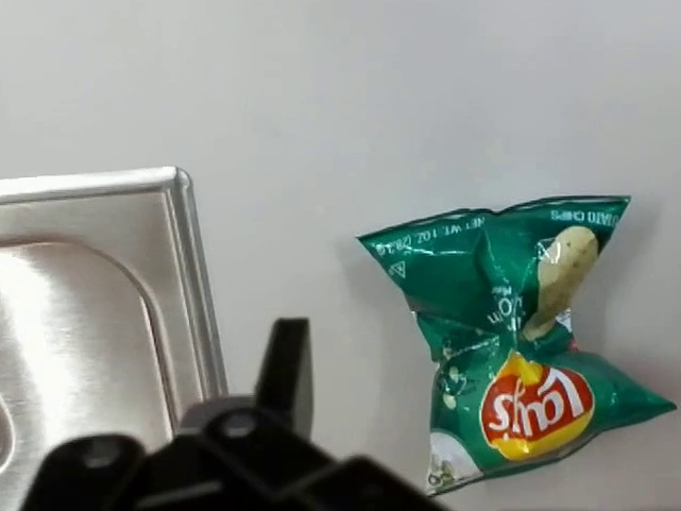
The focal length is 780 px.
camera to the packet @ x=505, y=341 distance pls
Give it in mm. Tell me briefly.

Close to 358 mm.

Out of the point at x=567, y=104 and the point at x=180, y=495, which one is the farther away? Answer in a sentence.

The more distant is the point at x=567, y=104.

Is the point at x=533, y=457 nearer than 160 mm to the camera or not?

nope

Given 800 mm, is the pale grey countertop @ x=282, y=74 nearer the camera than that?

yep

